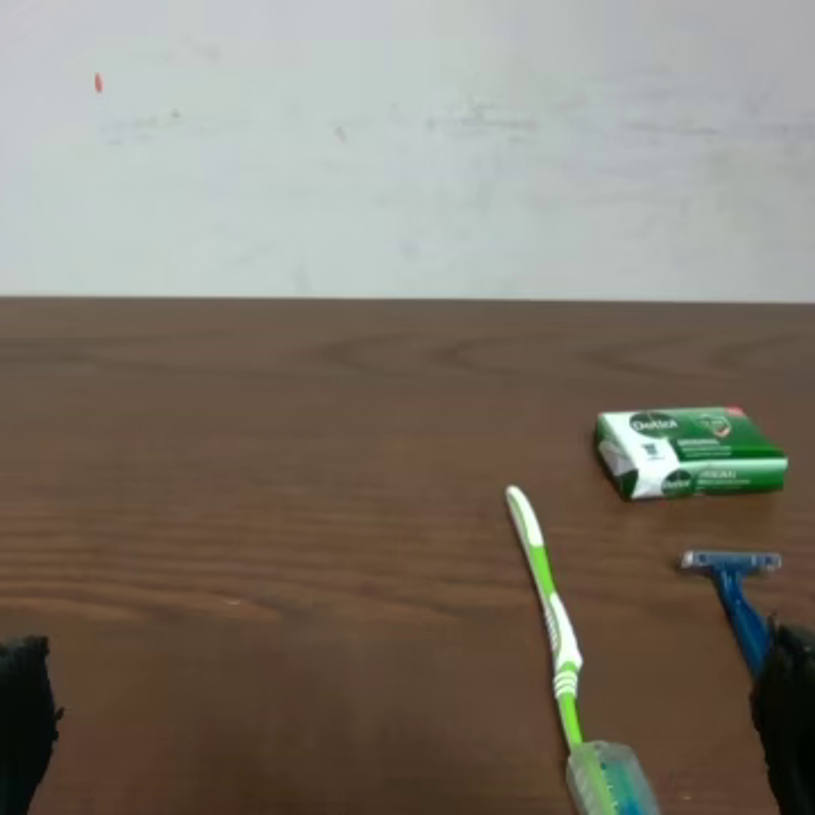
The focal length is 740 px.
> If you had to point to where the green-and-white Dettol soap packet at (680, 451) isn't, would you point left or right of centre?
left
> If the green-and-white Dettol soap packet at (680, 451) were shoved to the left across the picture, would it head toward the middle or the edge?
the middle
